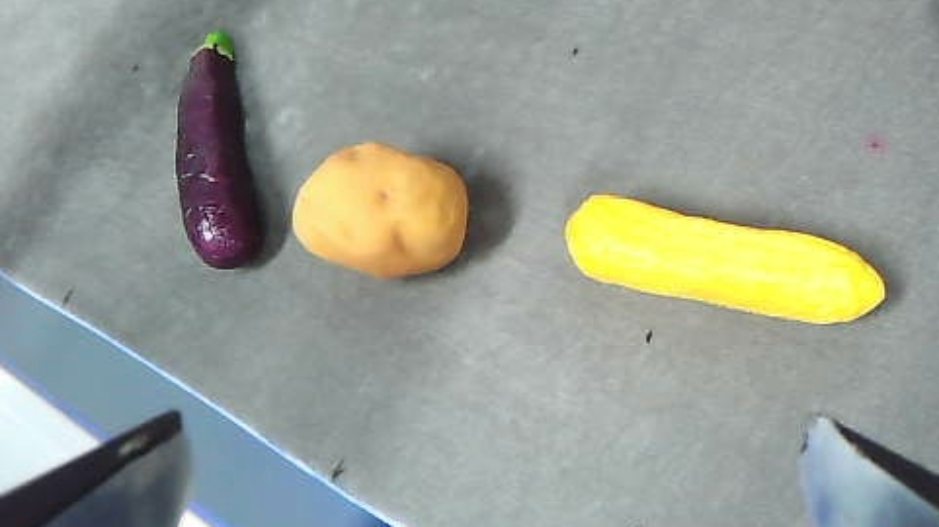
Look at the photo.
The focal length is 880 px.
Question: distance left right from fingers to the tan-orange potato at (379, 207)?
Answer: From here, 5.5 centimetres to the left.

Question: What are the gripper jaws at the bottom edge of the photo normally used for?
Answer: They are used for grasping and picking up objects.

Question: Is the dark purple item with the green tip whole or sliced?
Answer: It is whole.

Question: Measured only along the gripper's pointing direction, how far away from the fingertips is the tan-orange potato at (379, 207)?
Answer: I'd say 27.2 centimetres.

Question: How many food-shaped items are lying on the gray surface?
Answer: Three items

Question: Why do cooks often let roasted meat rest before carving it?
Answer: Resting helps the meat hold on to its juices when it is cut.

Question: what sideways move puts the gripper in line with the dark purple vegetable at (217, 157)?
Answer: Probably 15.2 centimetres to the left.

